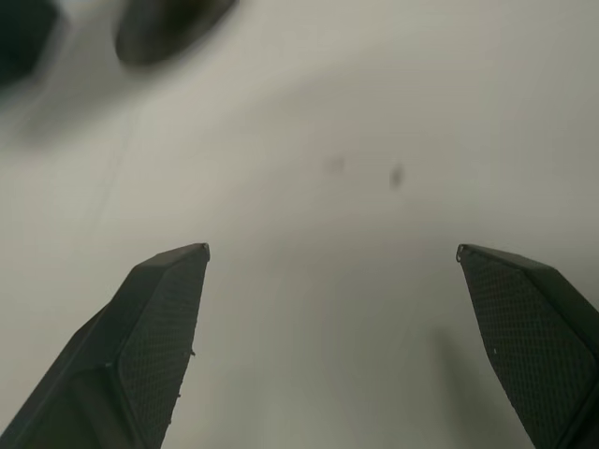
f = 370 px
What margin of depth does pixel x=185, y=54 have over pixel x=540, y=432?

235 millimeters, approximately.

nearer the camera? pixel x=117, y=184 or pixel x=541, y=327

The nearer one is pixel x=541, y=327.

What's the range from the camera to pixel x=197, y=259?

Approximately 95 millimeters.

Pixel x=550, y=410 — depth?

Maybe 67 millimeters.

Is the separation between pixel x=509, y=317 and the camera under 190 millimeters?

Yes

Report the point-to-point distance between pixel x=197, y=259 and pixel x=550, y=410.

Roughly 82 millimeters in a straight line.

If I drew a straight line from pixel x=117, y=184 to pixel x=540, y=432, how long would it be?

approx 281 millimeters

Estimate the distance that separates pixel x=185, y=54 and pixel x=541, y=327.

Looks like 318 millimeters.

